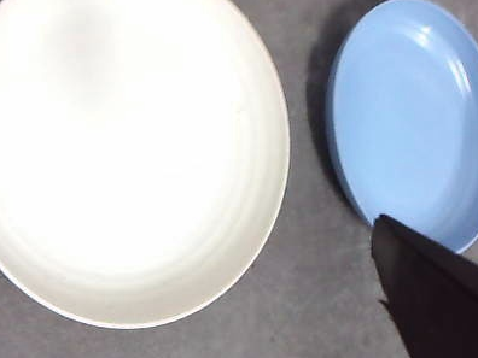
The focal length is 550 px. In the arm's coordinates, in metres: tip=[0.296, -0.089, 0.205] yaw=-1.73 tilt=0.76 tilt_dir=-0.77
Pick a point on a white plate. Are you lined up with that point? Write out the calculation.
White plate: pixel (121, 125)
Going straight down, the gripper lands at: (8, 237)
Error right in the image ≈ 0.063 m
Error up in the image ≈ 0.064 m
Image right, in the arm's axes = (cos(yaw), sin(yaw)) = (cos(-1.73), sin(-1.73)) = (-0.159, -0.987)
Image up, in the arm's axes = (-sin(yaw), cos(yaw)) = (0.987, -0.159)
Move = error right × image right + error up × image up = 0.063 × (-0.159, -0.987) + 0.064 × (0.987, -0.159) = (0.053, -0.072) m
Goal = tip + move = (0.296, -0.089) + (0.053, -0.072) = (0.349, -0.161) m
Length of the move = √(0.053² + (-0.072)²) = 0.089 m
Lined up (within 0.02 m)? 0.089 ≥ 0.02, so no
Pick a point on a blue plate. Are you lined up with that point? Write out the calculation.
Blue plate: pixel (413, 106)
Going straight down, the gripper lands at: (8, 237)
Error right in the image ≈ 0.318 m
Error up in the image ≈ 0.103 m
Image right, in the arm's axes = (cos(yaw), sin(yaw)) = (cos(-1.73), sin(-1.73)) = (-0.159, -0.987)
Image up, in the arm's axes = (-sin(yaw), cos(yaw)) = (0.987, -0.159)
Move = error right × image right + error up × image up = 0.318 × (-0.159, -0.987) + 0.103 × (0.987, -0.159) = (0.051, -0.330) m
Goal = tip + move = (0.296, -0.089) + (0.051, -0.330) = (0.347, -0.419) m
Length of the move = √(0.051² + (-0.330)²) = 0.334 m
Lined up (within 0.02 m)? 0.334 ≥ 0.02, so no
